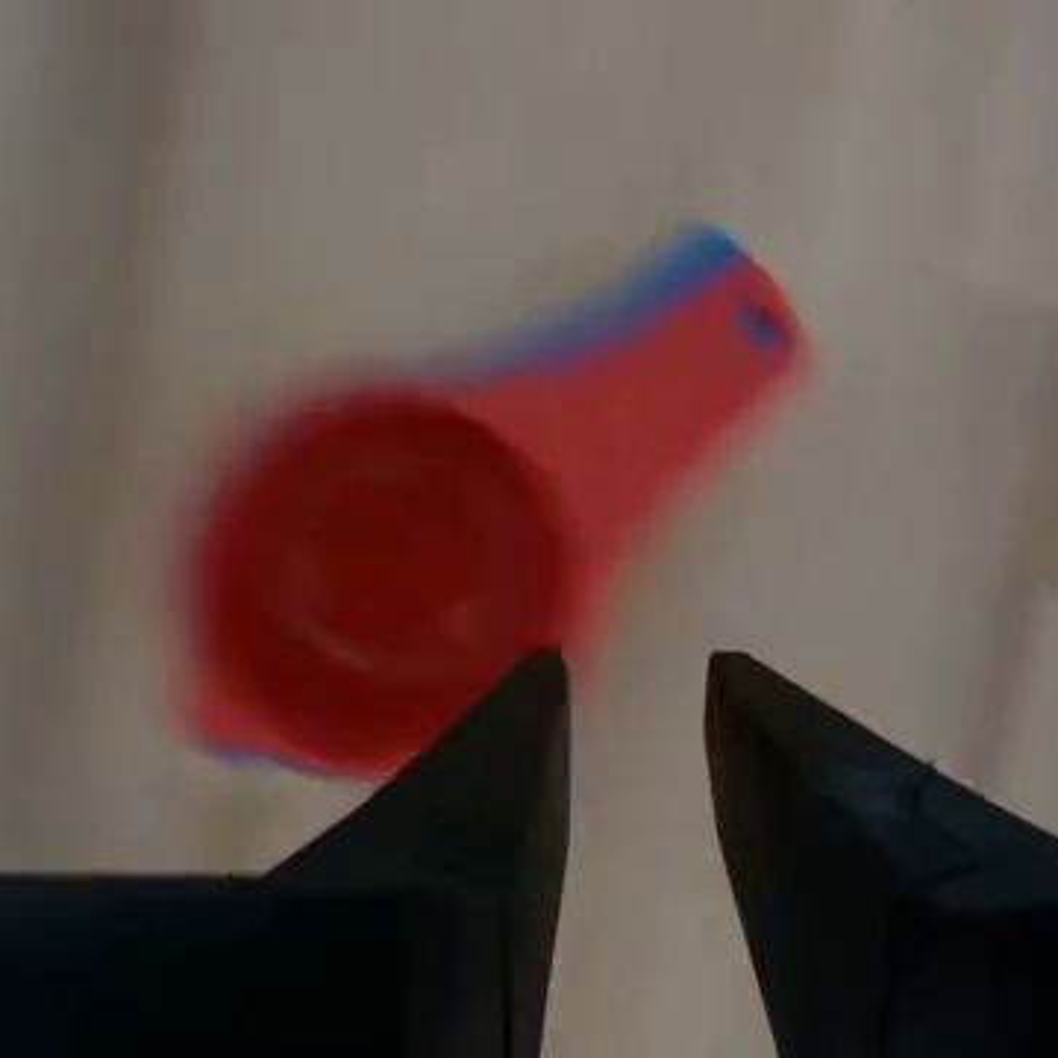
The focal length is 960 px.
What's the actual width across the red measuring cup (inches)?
approximately 3.3 inches
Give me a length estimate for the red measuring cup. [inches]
approximately 7.1 inches
